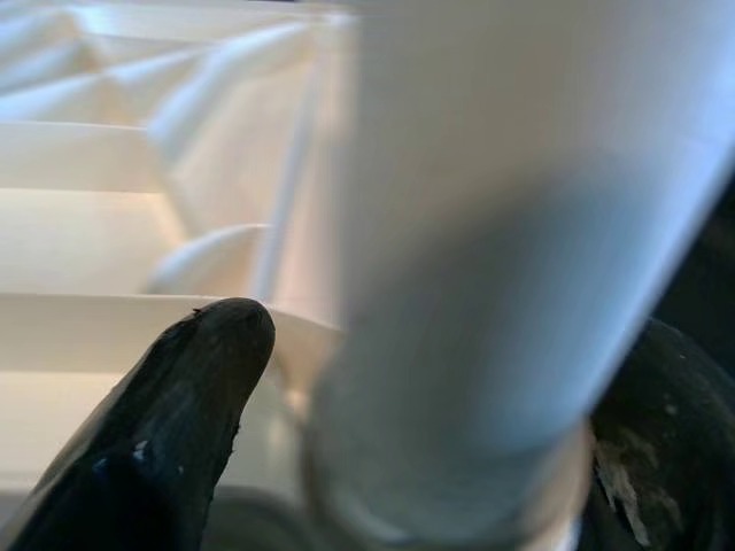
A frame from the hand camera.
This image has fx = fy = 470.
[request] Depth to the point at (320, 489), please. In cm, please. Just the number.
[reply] 8.0
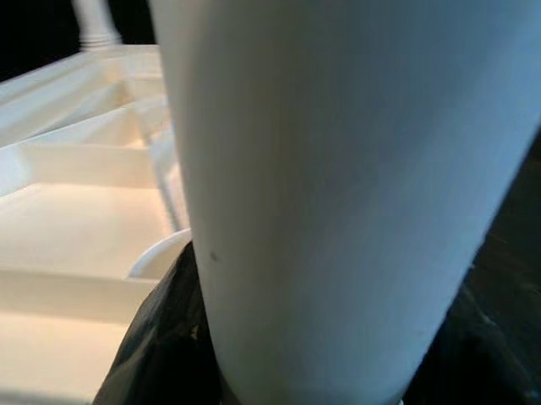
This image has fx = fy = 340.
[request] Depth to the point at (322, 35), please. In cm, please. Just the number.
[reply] 3.8
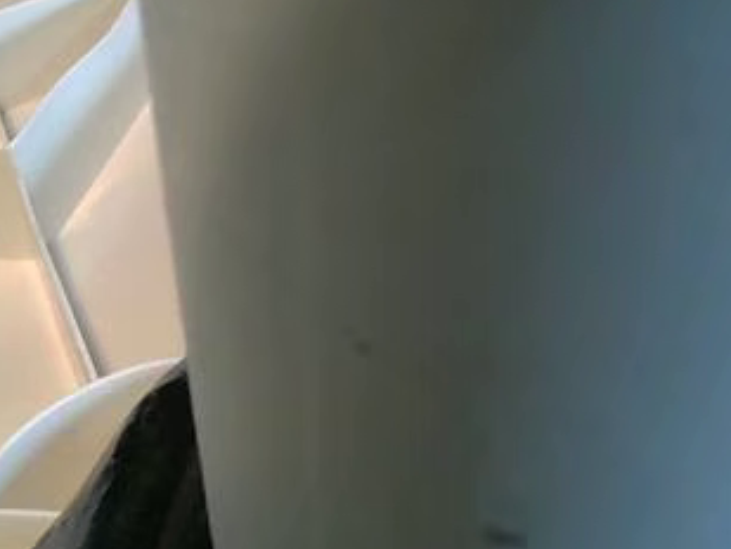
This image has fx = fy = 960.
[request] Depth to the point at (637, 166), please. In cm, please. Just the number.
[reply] 4.5
